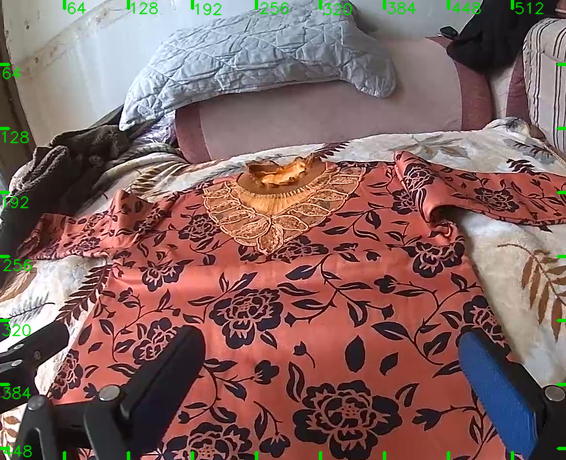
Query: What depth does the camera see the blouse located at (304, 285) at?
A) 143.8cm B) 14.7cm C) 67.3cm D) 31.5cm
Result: D
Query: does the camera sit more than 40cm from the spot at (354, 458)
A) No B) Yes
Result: A
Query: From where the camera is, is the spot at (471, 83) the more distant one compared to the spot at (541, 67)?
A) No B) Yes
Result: B
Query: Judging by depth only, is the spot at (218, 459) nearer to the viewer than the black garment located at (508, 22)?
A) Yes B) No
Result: A
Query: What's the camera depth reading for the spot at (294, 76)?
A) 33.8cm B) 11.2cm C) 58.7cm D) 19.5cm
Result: C
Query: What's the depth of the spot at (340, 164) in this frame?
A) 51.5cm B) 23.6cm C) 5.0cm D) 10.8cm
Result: A
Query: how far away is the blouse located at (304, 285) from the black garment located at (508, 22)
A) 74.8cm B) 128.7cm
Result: A
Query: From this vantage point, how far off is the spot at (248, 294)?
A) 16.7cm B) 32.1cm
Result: B
